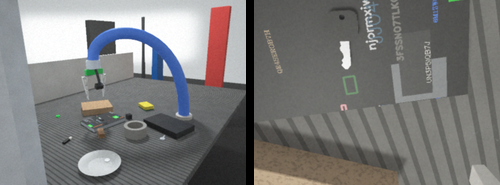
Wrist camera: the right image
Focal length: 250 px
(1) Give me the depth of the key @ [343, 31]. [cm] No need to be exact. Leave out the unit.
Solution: 18
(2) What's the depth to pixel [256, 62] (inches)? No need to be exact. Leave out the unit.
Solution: 8
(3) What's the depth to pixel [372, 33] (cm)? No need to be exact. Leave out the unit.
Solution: 19
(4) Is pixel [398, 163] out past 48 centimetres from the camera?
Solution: Nope.
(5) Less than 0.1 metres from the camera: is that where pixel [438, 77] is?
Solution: Nope.
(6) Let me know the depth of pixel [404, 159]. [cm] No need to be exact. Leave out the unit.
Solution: 26
